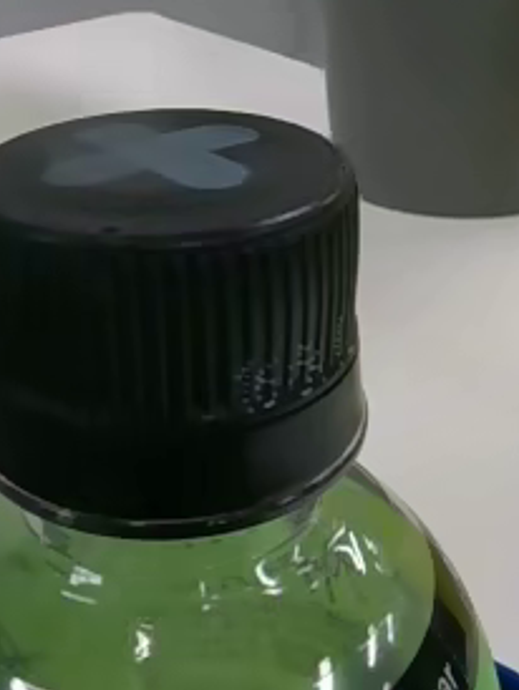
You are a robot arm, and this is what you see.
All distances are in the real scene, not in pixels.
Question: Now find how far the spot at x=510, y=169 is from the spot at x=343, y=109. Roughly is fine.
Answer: About 10 cm

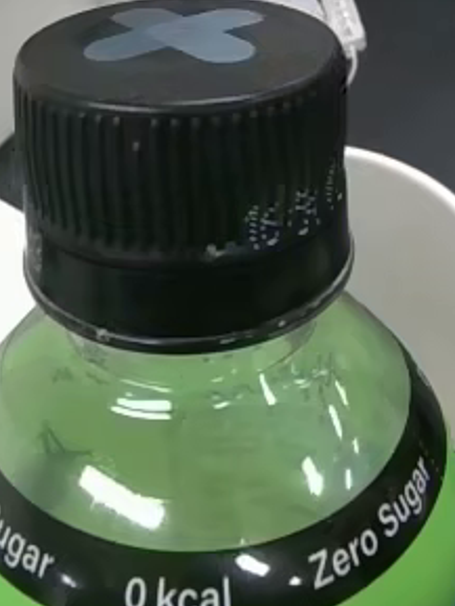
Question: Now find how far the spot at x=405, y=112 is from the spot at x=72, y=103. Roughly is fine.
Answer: About 176 cm

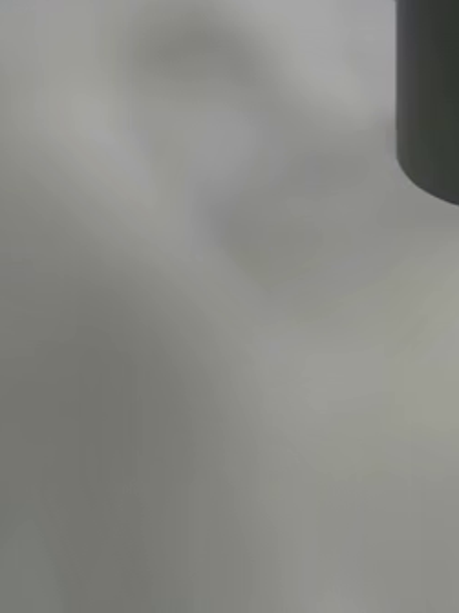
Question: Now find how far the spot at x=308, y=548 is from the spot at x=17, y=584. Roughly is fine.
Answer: About 17 cm

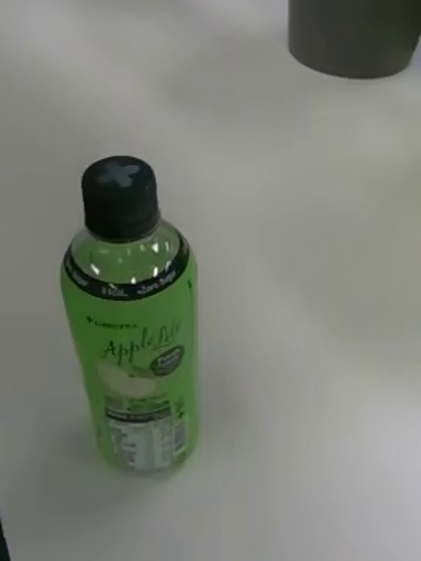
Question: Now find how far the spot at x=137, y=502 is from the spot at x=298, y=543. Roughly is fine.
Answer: About 9 cm

